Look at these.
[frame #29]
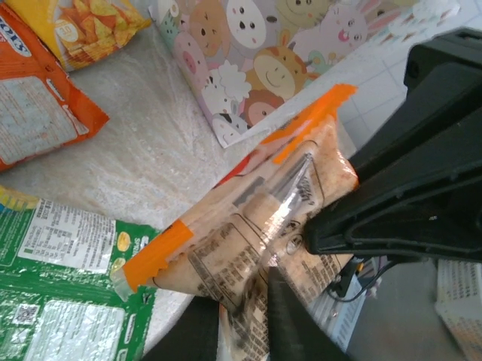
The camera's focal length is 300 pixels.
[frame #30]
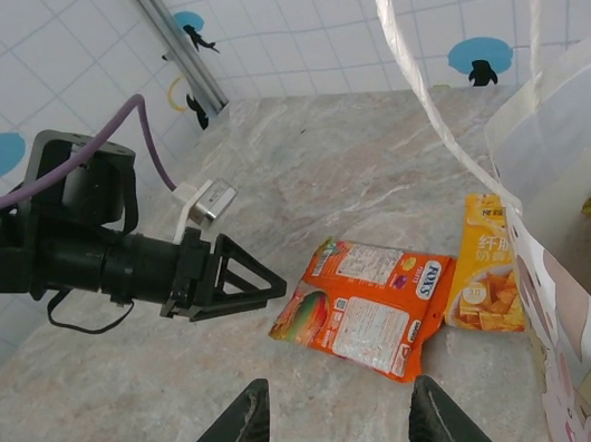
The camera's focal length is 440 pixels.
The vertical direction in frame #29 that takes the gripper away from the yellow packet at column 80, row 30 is down.
